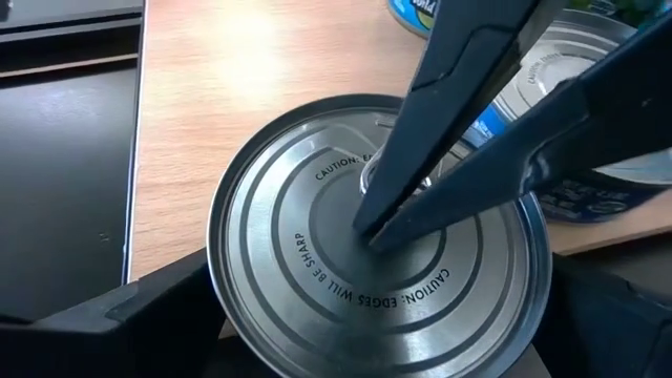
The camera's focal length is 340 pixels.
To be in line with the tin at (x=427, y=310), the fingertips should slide 11 mm to the right.
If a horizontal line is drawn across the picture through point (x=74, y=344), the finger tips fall above it.
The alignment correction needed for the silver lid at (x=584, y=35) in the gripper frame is 91 mm to the right and 69 mm up.
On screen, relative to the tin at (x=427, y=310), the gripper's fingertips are higher.
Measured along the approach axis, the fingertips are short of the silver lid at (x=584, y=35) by 57 mm.
